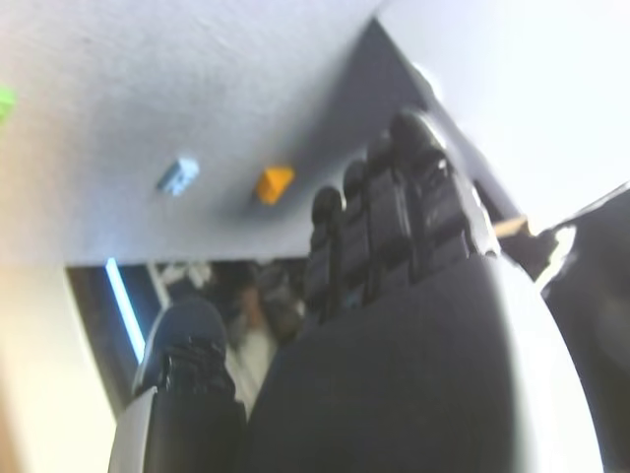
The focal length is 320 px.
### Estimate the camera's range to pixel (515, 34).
18.1 cm

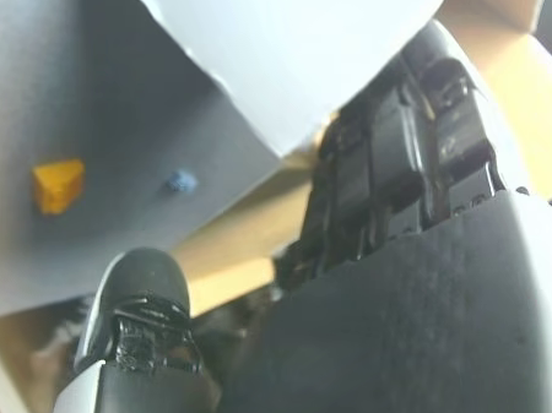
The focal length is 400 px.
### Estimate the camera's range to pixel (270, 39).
15.1 cm

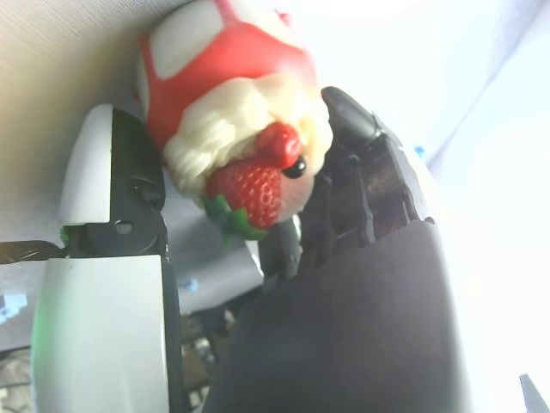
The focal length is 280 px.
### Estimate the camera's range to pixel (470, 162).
35.3 cm

